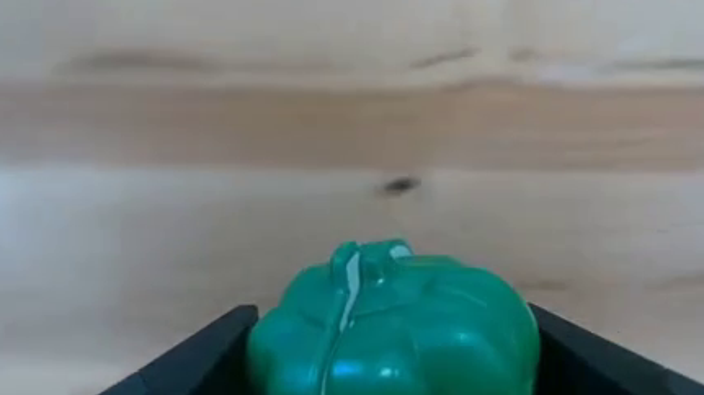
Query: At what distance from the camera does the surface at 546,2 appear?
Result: 107 millimeters
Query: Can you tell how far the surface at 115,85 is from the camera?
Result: 108 millimeters
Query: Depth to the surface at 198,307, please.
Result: 113 millimeters
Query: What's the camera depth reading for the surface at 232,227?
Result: 111 millimeters
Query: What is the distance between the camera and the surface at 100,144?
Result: 109 millimeters
